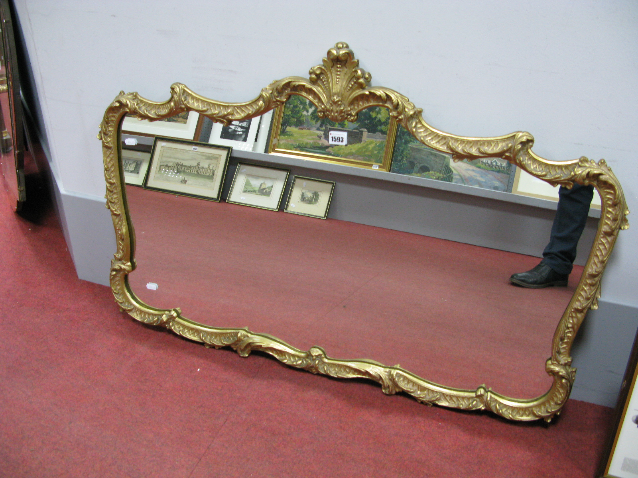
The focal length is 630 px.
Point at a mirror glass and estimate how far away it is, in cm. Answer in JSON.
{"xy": [350, 288], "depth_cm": 142.6}
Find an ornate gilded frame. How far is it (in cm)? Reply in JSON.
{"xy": [346, 104], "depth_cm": 128.2}
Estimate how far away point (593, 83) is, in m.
1.204
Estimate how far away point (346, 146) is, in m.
1.314
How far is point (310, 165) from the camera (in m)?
1.345
